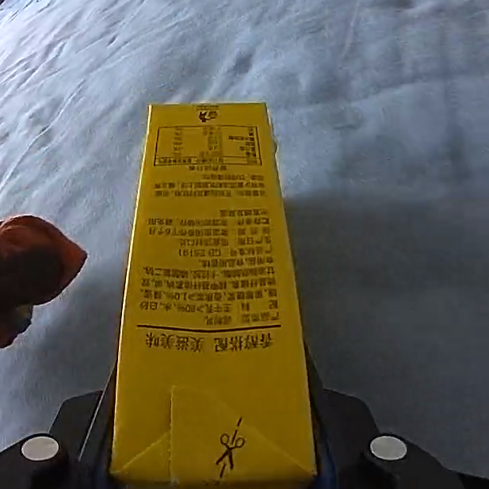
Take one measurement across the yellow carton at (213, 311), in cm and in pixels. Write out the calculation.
Physical span ~ 3.9 cm
Edge pixels: (121, 311), (299, 311)
Span in the image = 299 - 121 = 178 px
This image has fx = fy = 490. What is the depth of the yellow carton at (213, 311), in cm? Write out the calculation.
Depth = focal length * physical span / span in the image = 490 * 3.9 / 178 = 10.7 cm
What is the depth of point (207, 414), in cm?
8.7
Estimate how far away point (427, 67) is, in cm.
19.6
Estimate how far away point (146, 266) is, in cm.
11.4
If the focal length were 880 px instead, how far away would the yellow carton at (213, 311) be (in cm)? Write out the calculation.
Depth = focal length * physical span / span in the image = 880 * 3.9 / 178 = 19.3 cm
